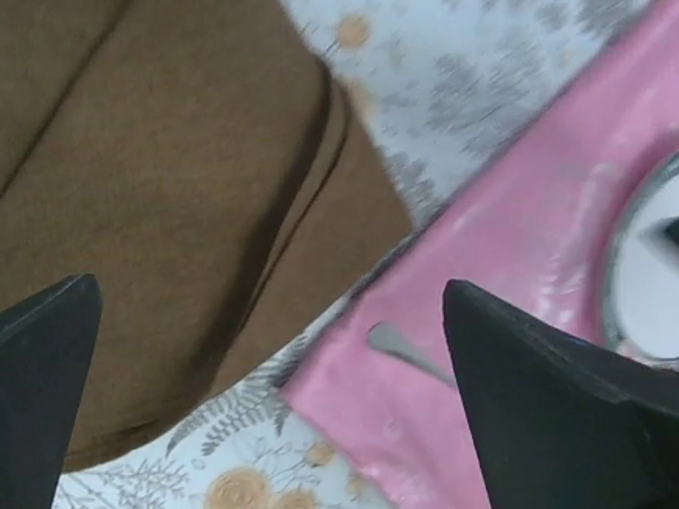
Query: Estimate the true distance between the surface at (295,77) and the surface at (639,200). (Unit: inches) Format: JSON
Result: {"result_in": 10.0}
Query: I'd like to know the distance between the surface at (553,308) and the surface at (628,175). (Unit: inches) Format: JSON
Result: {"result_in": 4.0}
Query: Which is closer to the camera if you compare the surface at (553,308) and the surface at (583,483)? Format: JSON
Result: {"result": "surface at (583,483)"}
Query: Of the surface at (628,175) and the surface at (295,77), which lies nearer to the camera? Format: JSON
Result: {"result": "surface at (295,77)"}
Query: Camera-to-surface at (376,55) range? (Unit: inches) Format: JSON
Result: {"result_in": 13.1}
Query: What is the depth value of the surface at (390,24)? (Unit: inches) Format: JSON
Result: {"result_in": 13.0}
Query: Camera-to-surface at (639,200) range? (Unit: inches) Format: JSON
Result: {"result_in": 16.4}
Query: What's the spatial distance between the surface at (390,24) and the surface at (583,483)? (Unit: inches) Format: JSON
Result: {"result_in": 11.4}
